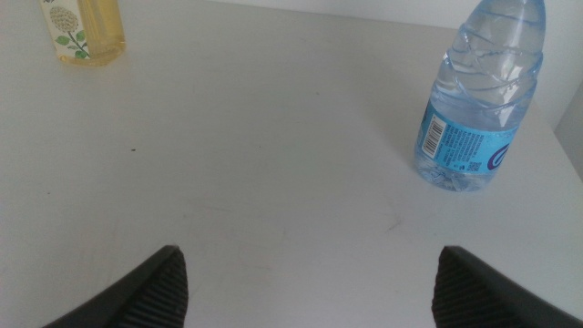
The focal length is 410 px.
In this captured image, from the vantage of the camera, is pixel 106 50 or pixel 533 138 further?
pixel 106 50

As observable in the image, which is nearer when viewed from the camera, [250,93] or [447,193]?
[447,193]

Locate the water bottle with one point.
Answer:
[478, 100]

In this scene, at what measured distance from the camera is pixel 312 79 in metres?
0.440

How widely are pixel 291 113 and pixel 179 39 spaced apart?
19.6cm

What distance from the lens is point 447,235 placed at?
0.929ft

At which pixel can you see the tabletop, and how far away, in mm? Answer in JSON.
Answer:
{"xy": [255, 164], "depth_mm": 326}

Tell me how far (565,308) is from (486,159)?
0.340 ft

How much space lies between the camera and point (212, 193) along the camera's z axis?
297 millimetres

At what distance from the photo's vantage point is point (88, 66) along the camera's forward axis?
0.425m

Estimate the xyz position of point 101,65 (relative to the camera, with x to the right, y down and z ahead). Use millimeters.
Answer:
(-196, -101, 428)

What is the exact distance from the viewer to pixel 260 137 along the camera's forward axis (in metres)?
0.354

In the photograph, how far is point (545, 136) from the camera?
1.278 feet

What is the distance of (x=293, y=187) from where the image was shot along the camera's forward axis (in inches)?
12.17

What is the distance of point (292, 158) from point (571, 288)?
0.207 m

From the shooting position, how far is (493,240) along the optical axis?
28.2cm

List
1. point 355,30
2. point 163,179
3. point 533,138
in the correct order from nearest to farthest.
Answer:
point 163,179, point 533,138, point 355,30

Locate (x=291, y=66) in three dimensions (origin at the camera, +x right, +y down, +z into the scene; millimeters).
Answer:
(0, -107, 458)

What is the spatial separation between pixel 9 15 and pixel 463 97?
0.535 m
